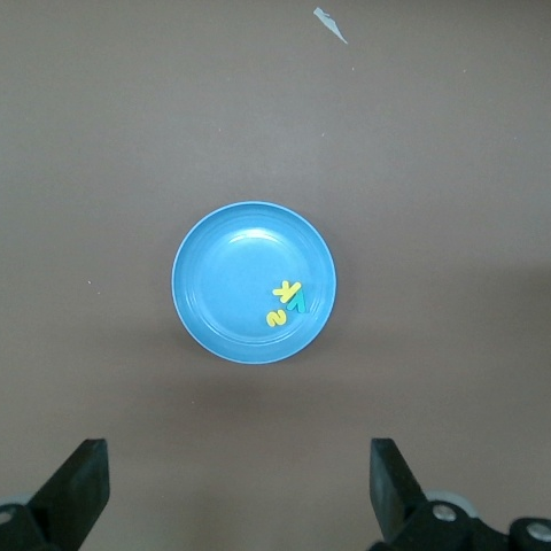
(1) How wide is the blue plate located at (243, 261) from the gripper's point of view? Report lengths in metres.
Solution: 0.195 m
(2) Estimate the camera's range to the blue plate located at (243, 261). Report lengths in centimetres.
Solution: 55.0 cm
